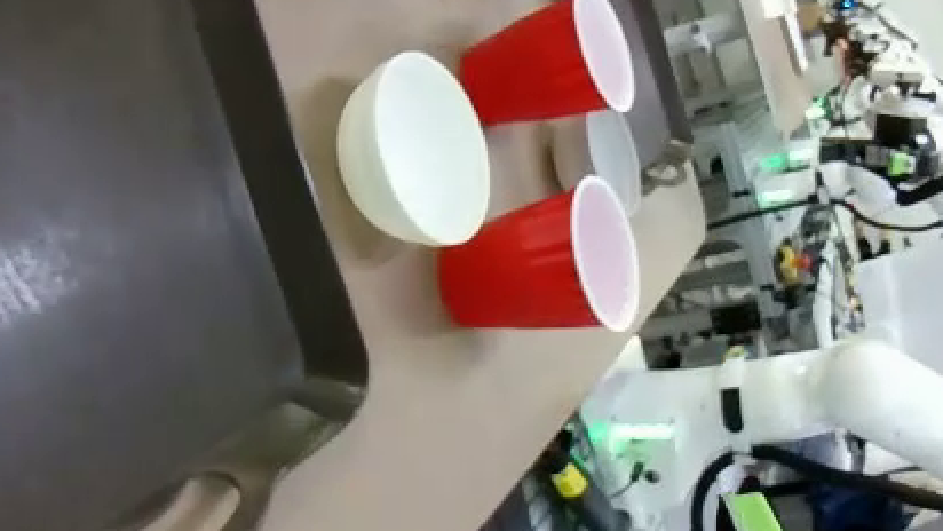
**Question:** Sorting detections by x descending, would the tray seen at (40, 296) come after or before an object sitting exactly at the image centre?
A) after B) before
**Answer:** A

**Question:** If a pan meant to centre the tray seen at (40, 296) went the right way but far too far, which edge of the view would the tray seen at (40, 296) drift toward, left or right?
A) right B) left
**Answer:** A

